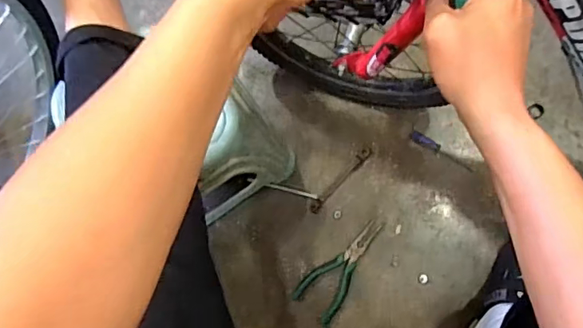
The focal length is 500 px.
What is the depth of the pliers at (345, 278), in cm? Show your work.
Edges: (382, 228), (322, 315)
Actual span parallel to the image plane ≈ 17.9 cm
Apparent span = sqrt((382 - 322)^2 + (315 - 228)^2) = 106 px
Distance = focal length * actual span / apparent span = 500 * 17.9 / 106 = 84.4 cm
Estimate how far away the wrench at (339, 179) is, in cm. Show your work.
Edges: (371, 149), (311, 211)
Actual span parallel to the image plane ≈ 15.1 cm
Apparent span = sqrt((371 - 311)^2 + (211 - 149)^2) = 86 px
Distance = focal length * actual span / apparent span = 500 * 15.1 / 86 = 87.8 cm
